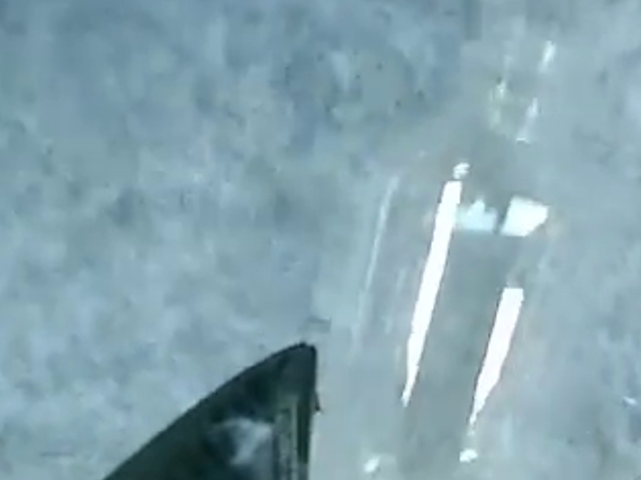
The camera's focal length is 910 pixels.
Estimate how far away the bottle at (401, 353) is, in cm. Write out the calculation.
True size ≈ 4.3 cm
Edges: (321, 348), (542, 364)
Size in the image = sqrt((542 - 321)^2 + (364 - 348)^2) = 222 px
Distance from the camera = focal length * true size / size in the image = 910 * 4.3 / 222 = 17.6 cm
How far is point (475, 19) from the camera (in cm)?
15.8
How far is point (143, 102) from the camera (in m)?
0.160
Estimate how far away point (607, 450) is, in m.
0.187
